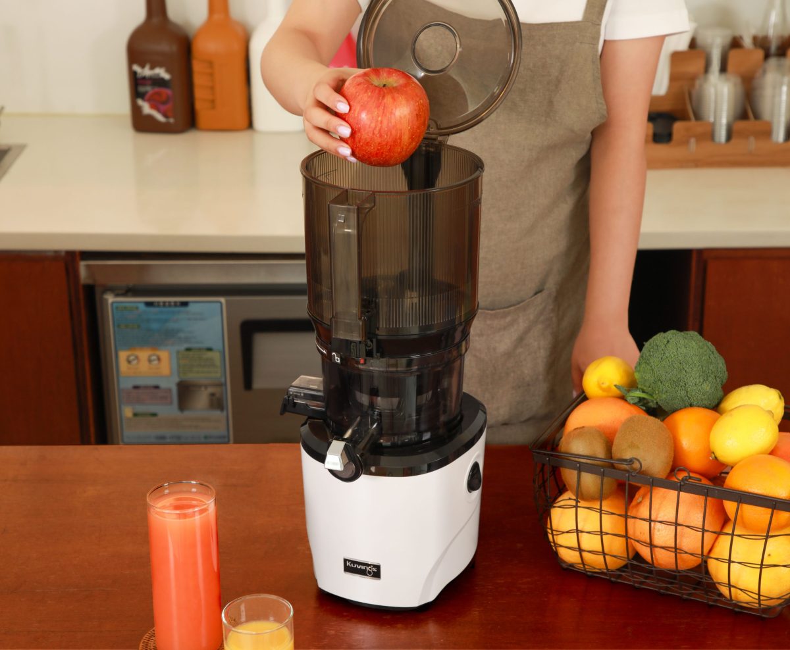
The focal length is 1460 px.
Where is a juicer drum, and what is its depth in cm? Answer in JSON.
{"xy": [392, 243], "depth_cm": 130.7}
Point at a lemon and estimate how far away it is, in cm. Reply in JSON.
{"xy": [743, 433], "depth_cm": 132.9}
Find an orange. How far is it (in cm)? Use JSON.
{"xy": [674, 525], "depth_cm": 132.0}
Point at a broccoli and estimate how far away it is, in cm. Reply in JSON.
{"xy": [678, 373], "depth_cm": 140.5}
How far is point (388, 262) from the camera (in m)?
1.31
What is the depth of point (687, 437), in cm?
136.7
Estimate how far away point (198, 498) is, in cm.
130.4
